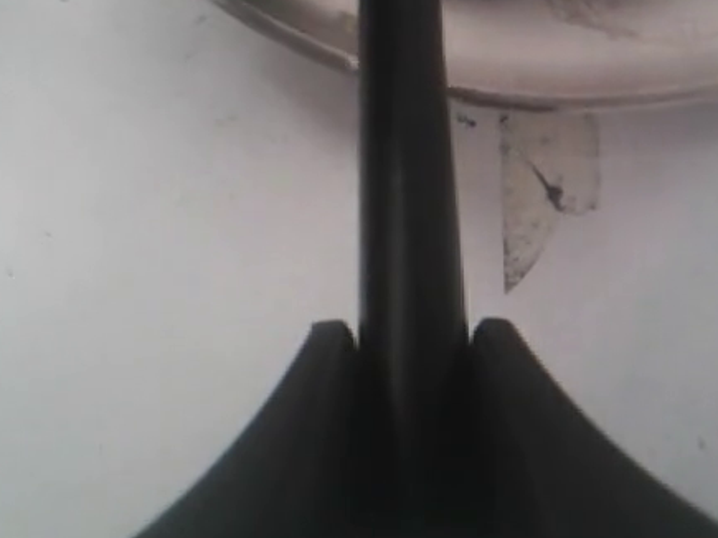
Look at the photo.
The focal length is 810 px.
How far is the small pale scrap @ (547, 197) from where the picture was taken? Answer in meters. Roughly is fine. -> 0.16 meters
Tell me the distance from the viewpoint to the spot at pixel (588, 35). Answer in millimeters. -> 155 millimeters
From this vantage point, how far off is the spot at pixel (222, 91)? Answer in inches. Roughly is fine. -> 7 inches
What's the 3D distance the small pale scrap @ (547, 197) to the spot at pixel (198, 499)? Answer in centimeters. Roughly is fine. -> 11 centimeters
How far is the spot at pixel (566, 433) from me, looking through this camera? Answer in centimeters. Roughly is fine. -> 9 centimeters
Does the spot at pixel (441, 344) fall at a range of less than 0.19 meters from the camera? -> yes
